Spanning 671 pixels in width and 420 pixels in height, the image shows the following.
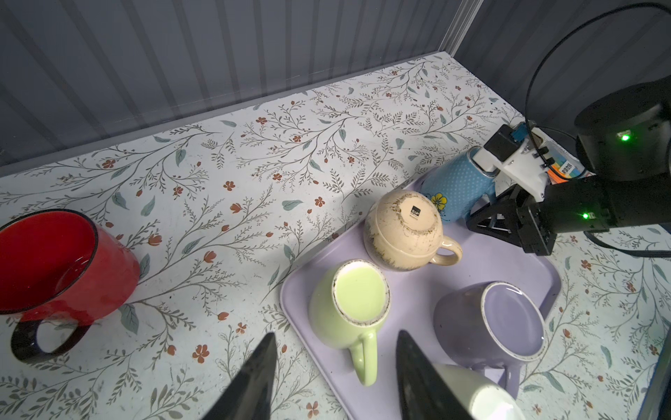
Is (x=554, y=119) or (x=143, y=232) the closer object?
(x=143, y=232)

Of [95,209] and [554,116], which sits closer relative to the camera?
[95,209]

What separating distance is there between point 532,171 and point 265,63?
1.536 ft

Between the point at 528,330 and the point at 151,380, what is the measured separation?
0.398 m

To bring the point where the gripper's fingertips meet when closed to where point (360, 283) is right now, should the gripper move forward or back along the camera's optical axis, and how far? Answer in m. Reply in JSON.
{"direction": "forward", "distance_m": 0.128}

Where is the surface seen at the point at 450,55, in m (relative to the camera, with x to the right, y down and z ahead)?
(0.355, -0.448, 0.727)

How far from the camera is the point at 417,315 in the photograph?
0.320 meters

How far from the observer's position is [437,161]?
47.4cm

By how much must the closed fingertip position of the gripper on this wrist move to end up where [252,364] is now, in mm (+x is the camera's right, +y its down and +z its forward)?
(-26, -5, -19)

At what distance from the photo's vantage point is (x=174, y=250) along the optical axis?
1.009 feet

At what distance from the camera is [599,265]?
1.367 feet

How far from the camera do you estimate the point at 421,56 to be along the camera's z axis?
0.668m

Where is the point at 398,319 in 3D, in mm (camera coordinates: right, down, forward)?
(83, 136, 314)

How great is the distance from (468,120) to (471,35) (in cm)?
30.8

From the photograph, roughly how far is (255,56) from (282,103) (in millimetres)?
86

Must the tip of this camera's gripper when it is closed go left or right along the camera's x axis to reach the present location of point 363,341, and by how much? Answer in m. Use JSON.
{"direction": "right", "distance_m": 0.025}

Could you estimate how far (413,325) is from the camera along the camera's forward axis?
0.313 m

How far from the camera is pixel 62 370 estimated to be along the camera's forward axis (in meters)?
0.236

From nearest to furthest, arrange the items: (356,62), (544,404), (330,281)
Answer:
(330,281)
(544,404)
(356,62)

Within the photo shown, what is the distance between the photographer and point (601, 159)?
21.8cm

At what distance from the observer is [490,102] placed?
2.004 feet

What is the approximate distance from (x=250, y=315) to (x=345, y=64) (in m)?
0.546

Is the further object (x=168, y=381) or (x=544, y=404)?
(x=544, y=404)

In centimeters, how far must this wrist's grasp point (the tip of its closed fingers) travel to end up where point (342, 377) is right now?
21.8

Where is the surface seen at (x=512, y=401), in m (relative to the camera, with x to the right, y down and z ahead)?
(0.148, 0.150, 0.197)

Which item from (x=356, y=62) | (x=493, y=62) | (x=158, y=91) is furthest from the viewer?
(x=493, y=62)

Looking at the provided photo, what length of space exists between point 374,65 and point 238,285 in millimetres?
602
